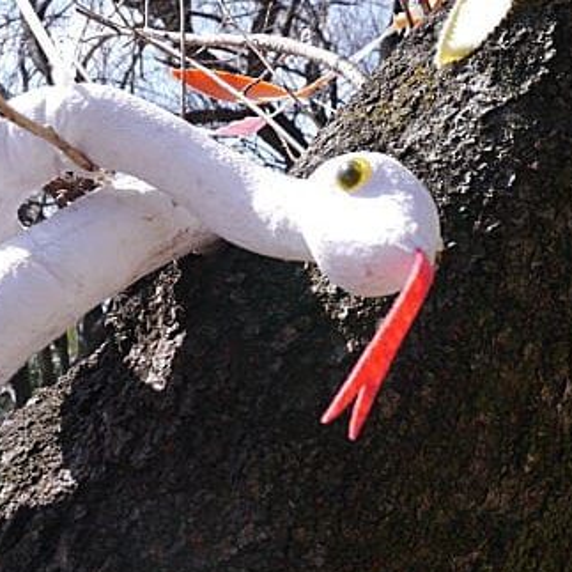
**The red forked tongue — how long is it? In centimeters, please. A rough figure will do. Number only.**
15

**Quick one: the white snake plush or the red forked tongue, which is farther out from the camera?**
white snake plush

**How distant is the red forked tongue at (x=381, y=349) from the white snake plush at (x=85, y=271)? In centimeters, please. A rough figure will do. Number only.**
38

